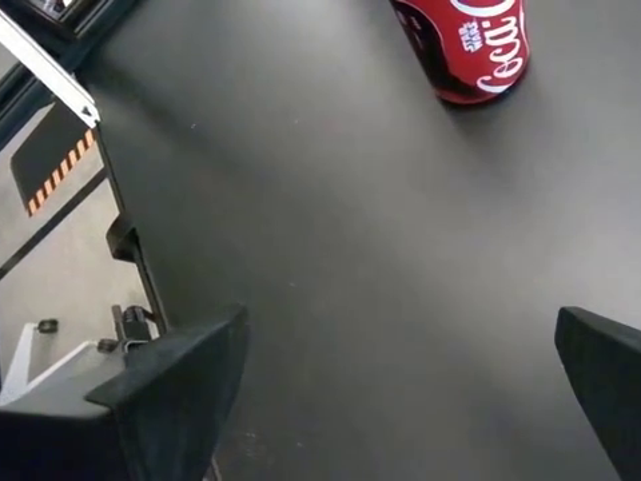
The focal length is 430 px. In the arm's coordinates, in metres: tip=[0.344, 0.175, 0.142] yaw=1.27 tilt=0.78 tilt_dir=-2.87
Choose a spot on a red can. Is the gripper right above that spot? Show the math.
Red can: pixel (466, 35)
Going straight down, the gripper lands at: (512, 342)
Offset right in the picture ~ 0.001 m
Offset up in the picture ~ 0.152 m
Picture right, in the arm's axes = (cos(yaw), sin(yaw)) = (cos(1.27), sin(1.27)) = (0.296, 0.955)
Picture up, in the arm's axes = (-sin(yaw), cos(yaw)) = (-0.955, 0.296)
Move = offset right * picture right + offset up * picture up = 0.001 * (0.296, 0.955) + 0.152 * (-0.955, 0.296) = (-0.145, 0.046) m
Target = tip + move = (0.344, 0.175) + (-0.145, 0.046) = (0.199, 0.221) m
Distance to move = sqrt((-0.145)**2 + 0.046**2) = 0.152 m
Lined up (within 0.02 m)? 0.152 >= 0.02, so no
